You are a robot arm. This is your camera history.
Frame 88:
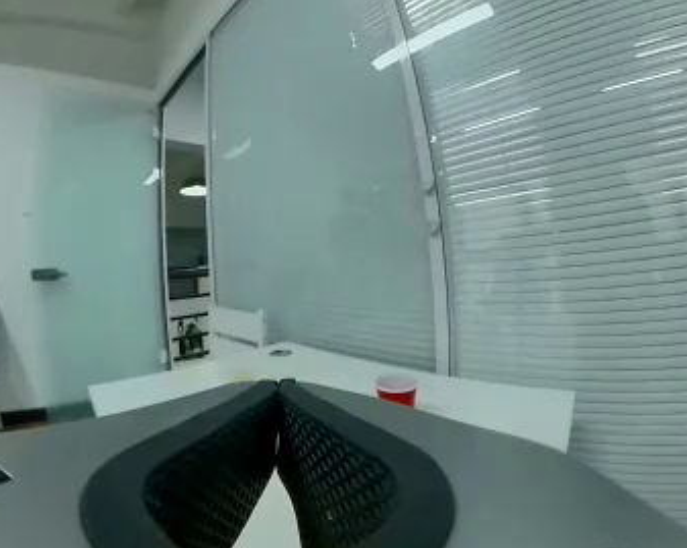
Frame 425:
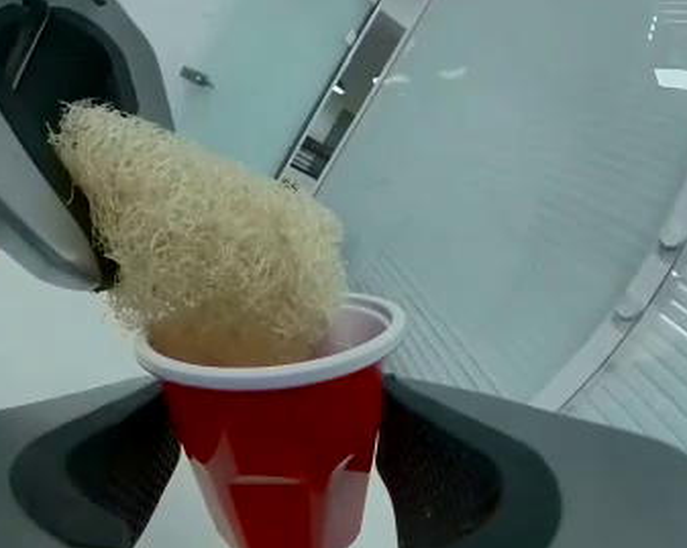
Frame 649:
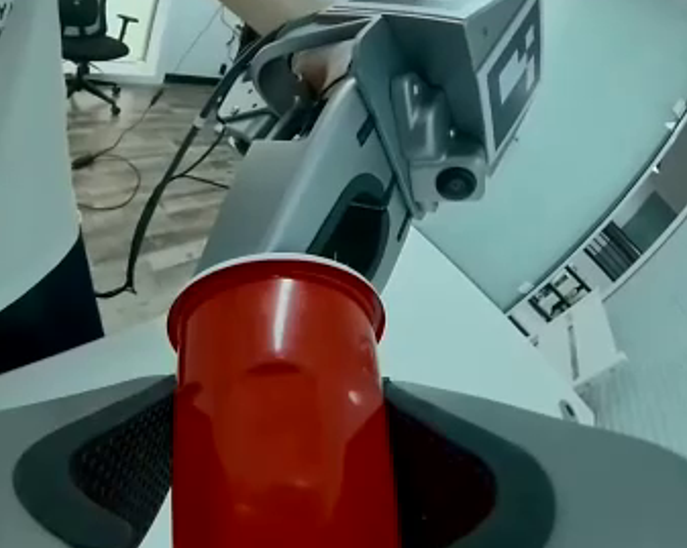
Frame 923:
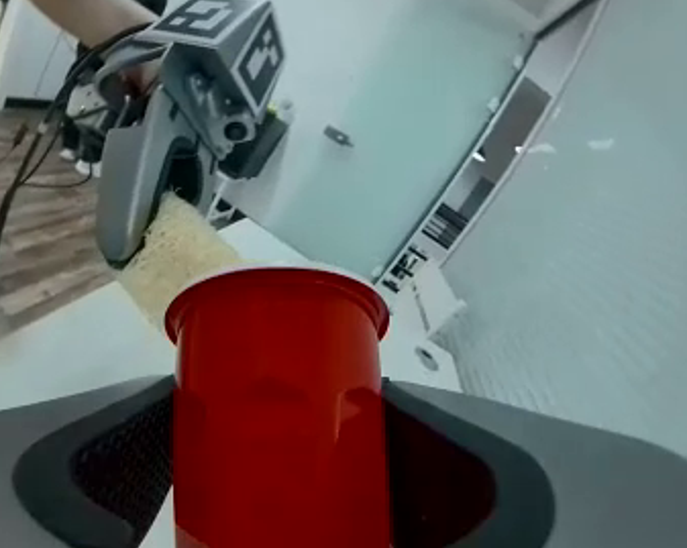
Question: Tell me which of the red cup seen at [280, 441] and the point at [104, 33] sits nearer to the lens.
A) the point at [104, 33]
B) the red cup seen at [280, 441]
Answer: B)

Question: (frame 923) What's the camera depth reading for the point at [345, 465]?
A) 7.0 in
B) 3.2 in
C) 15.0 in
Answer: B)

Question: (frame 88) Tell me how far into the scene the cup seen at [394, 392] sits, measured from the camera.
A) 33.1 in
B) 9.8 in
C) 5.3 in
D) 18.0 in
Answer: D)

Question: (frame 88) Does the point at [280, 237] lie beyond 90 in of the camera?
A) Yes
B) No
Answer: B)

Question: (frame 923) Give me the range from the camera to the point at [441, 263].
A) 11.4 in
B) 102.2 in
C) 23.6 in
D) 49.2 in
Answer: D)

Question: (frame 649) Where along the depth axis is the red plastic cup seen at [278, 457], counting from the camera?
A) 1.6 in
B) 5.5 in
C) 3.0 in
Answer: C)

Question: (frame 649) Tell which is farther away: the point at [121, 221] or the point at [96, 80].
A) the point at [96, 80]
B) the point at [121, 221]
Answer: A)

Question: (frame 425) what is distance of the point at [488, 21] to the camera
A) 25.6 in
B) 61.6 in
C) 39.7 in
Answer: A)

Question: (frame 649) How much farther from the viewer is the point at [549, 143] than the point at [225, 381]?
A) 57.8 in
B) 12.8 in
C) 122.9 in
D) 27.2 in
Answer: A)

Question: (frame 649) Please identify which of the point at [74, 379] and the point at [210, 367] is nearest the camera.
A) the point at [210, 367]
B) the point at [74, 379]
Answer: A)

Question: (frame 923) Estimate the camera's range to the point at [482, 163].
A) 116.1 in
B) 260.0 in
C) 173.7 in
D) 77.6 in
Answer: D)

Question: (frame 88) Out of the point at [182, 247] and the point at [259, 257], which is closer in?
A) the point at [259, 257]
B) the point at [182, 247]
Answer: A)

